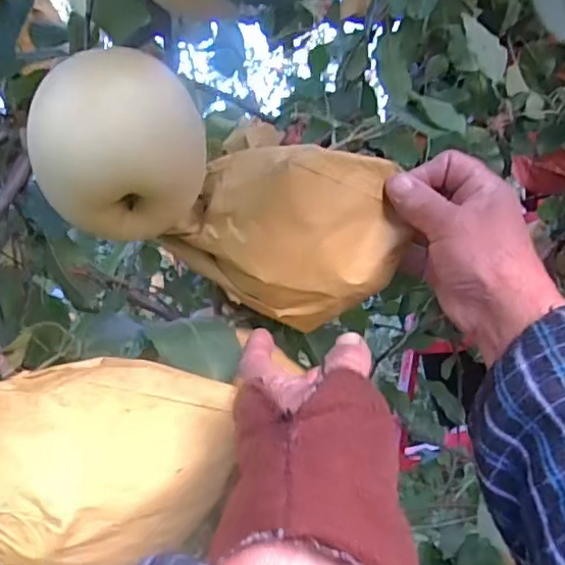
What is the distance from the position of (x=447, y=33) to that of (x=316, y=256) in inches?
21.82

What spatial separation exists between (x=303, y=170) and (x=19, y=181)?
0.142 meters

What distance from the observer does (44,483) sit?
0.738 feet

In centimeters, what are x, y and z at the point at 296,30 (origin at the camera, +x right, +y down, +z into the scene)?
(2.0, -35.8, 85.2)

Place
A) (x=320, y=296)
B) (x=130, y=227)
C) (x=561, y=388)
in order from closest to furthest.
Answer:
1. (x=561, y=388)
2. (x=130, y=227)
3. (x=320, y=296)

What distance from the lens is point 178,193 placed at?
29.3 centimetres

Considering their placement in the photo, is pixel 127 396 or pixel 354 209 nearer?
pixel 127 396

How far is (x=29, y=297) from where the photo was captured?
608mm

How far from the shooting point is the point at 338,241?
12.83 inches

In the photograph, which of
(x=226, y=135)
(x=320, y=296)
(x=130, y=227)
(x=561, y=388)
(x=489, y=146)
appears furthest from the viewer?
(x=226, y=135)

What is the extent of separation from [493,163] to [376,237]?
1.336 ft

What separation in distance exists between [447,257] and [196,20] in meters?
0.673

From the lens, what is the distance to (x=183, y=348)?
302 mm

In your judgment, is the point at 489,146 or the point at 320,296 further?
the point at 489,146

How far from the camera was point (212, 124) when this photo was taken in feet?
2.845

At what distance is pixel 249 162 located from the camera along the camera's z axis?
32.8 cm

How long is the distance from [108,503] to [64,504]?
1.7 centimetres

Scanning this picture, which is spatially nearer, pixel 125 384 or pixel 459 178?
pixel 125 384

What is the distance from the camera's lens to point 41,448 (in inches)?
8.84

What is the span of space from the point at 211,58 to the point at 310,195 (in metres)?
0.628

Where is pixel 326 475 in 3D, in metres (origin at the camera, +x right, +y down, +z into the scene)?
(0.014, 0.062, 0.194)

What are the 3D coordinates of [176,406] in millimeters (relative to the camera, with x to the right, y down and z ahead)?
(-45, 53, 257)

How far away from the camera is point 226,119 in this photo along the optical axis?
860 mm
